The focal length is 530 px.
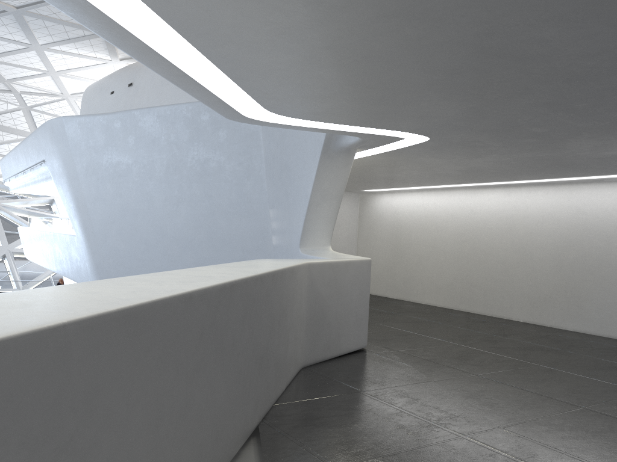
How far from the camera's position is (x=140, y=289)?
3.64 metres

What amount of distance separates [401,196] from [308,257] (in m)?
8.37

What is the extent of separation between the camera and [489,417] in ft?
21.3

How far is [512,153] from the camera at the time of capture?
10.1 metres

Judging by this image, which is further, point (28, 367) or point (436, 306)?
point (436, 306)

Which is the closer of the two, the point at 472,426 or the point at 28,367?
the point at 28,367

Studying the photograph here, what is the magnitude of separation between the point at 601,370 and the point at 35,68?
41.2 meters

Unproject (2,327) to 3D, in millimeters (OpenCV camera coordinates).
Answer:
(-1210, 383, 2115)

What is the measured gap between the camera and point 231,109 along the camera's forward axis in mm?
7123

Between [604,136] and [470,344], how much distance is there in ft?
16.3

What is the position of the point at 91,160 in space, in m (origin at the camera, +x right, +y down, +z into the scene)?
(-7.23, -2.34, 17.79)

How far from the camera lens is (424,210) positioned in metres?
18.1

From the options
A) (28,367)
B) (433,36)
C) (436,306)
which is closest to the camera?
(28,367)

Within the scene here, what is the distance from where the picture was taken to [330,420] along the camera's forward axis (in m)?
6.09

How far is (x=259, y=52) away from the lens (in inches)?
194

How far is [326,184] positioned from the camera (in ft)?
36.5

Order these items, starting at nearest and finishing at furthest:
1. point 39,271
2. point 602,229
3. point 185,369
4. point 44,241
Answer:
point 185,369
point 602,229
point 44,241
point 39,271

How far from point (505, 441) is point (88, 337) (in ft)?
15.9

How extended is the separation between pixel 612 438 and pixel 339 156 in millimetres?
6684

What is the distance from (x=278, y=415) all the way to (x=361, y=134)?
15.8ft

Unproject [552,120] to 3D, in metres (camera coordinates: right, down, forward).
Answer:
(3.40, -1.54, 7.46)

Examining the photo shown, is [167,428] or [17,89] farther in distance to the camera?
[17,89]

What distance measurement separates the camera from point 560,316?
551 inches
